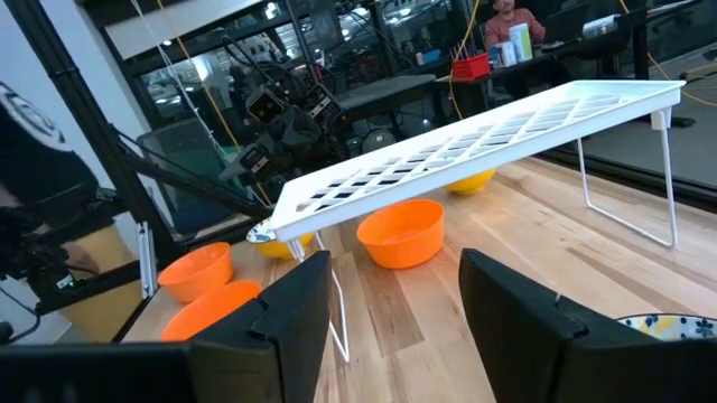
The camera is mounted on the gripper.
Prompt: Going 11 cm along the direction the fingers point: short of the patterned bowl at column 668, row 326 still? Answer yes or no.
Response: no

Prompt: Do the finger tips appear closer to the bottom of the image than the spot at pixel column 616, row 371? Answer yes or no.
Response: No.

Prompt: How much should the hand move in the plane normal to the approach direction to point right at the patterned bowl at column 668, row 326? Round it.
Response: It's 0.17 m to the right and 0.09 m down in the gripper's frame.

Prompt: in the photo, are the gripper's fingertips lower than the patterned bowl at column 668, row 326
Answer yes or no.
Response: No.

